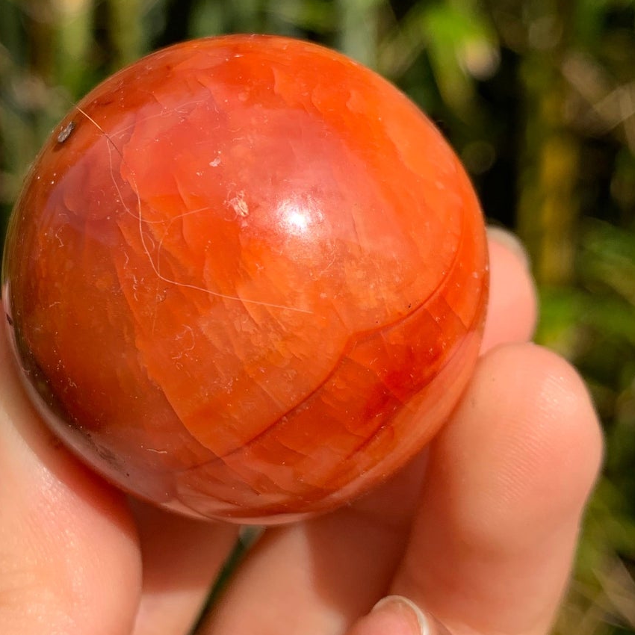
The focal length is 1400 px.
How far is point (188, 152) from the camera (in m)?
0.132
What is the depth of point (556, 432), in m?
0.150
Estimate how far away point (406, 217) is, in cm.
13.3
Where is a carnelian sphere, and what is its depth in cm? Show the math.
Pixel: (245, 278)
Edge pixels: (237, 519), (254, 36)
Span in the image = sqrt((254 - 237)^2 + (519 - 36)^2) = 483 px
Physical span ≈ 4.6 cm
Distance from the camera = focal length * physical span / span in the image = 1400 * 4.6 / 483 = 13.3 cm
